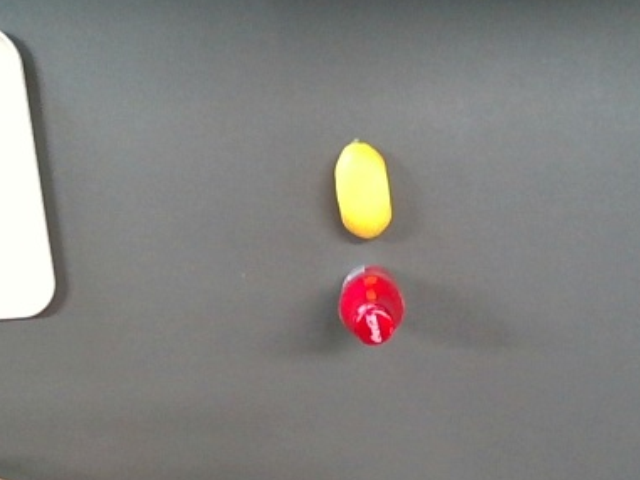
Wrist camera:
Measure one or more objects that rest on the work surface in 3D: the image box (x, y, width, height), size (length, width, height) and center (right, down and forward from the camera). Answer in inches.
red bottle: [339, 265, 66, 81], [2.1, 2.1, 4.4], [1.7, 2.1, 22.1] in

